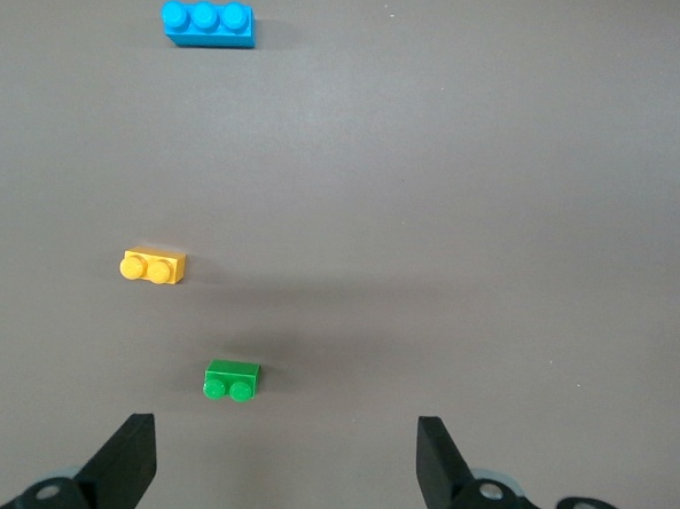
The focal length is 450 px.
If this photo were flipped top to bottom, which half would the green two-stud brick at <233, 378> appear in, right or left?
Answer: Left
On which side of the block at <200, 24>, right or left as the camera sees it, should a brace go so it doesn't tip when the gripper pushes it sideways?
Answer: Left
